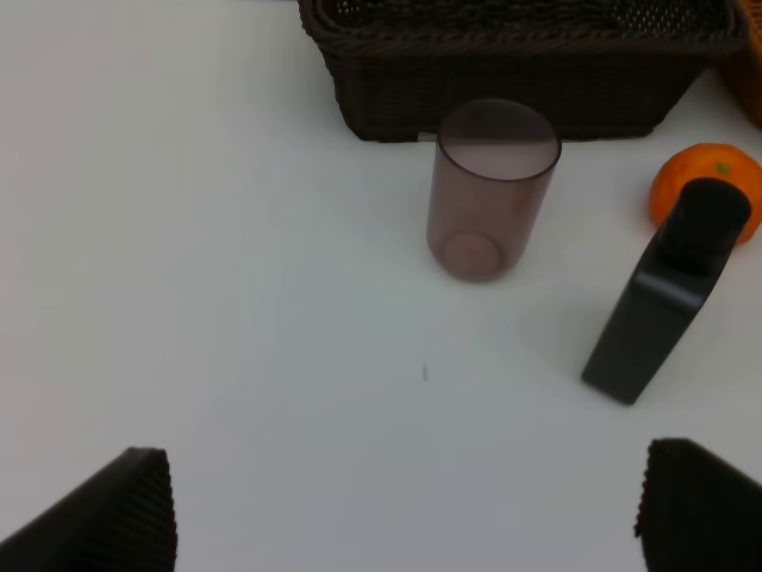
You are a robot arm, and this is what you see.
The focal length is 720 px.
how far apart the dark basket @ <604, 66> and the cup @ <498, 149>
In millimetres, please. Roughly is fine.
112
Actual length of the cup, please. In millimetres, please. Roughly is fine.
110
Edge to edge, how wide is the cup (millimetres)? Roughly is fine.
63
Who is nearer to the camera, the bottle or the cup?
bottle
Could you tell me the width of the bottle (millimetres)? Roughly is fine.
34
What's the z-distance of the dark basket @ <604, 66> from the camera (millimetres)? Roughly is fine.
462
